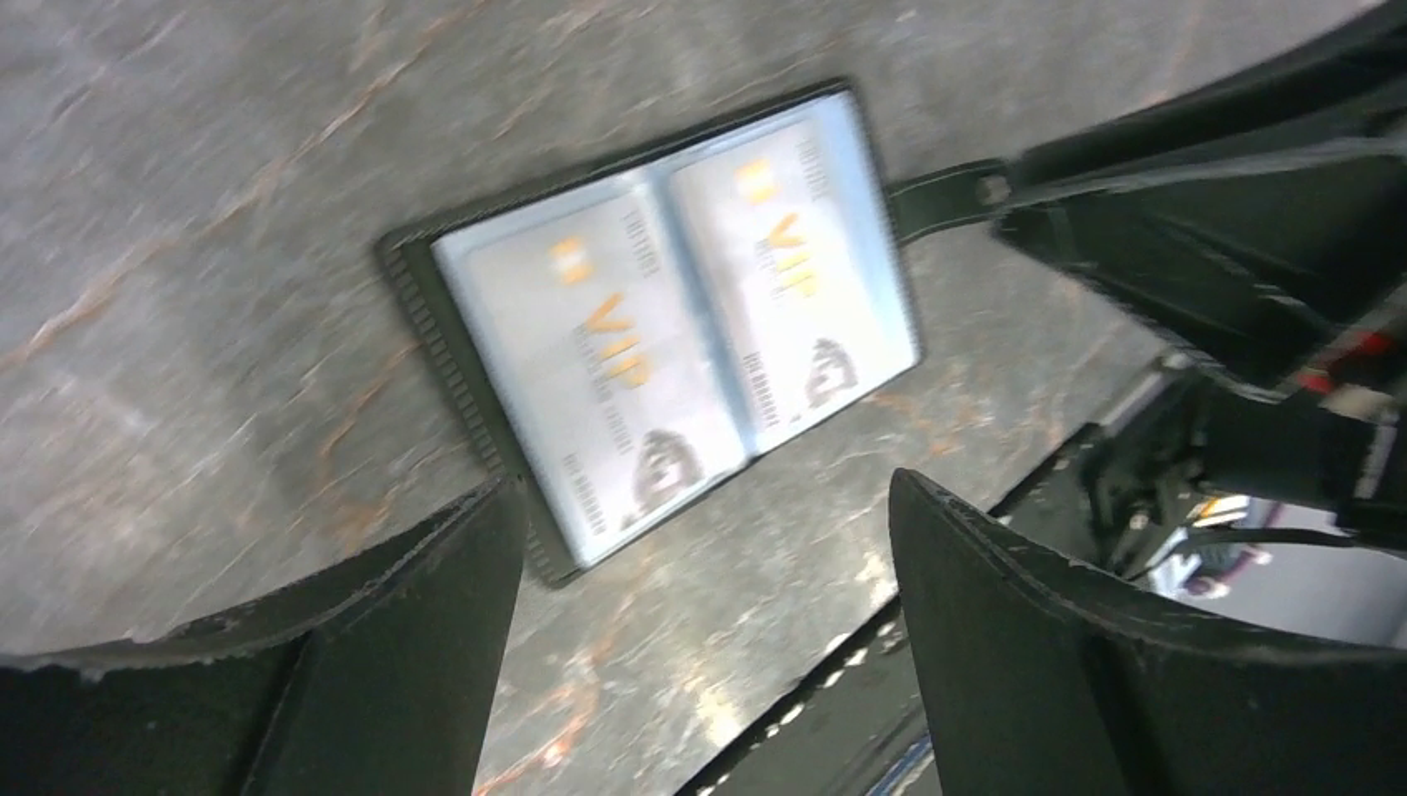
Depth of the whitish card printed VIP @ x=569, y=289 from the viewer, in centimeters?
18.8 centimeters

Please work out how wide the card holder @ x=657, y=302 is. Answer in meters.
0.097 meters

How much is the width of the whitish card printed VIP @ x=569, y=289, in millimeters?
58 millimeters

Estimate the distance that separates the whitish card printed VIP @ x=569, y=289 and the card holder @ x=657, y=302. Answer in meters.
0.026 meters

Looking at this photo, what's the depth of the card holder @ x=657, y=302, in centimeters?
20.1 centimeters

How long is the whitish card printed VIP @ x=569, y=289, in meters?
0.088 meters

